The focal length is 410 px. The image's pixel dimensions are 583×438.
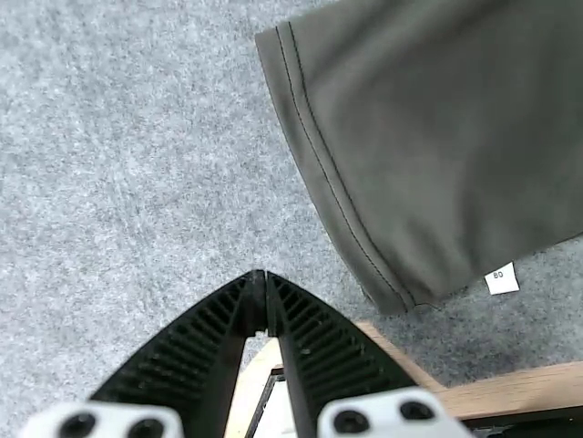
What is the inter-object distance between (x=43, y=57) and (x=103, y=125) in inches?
1.83

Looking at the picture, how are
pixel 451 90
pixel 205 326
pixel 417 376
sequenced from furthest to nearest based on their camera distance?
pixel 417 376 → pixel 451 90 → pixel 205 326

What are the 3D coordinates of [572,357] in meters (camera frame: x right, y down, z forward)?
(0.165, 0.080, 0.234)

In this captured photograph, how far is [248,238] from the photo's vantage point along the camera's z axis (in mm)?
236

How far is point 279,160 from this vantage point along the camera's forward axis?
22.5 centimetres

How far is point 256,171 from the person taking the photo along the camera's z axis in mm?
227

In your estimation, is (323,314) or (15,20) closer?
(323,314)

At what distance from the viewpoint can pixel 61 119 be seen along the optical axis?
0.756ft

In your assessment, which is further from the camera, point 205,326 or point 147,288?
point 147,288

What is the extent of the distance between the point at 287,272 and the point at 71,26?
17.6 cm

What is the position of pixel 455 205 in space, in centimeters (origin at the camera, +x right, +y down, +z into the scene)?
(9.3, -0.5, 22.1)

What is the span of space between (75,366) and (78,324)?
3.1 centimetres

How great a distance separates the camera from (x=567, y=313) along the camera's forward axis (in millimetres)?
228

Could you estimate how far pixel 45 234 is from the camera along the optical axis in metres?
0.247

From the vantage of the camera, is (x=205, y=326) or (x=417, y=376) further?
(x=417, y=376)

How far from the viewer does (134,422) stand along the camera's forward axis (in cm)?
7.0

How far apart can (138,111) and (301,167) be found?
3.67 inches

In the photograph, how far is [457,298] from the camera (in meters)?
0.232

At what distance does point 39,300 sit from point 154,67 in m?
0.160

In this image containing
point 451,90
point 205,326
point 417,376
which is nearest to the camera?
point 205,326

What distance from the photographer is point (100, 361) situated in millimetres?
265

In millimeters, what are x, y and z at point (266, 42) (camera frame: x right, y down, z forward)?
(-7, -88, 211)
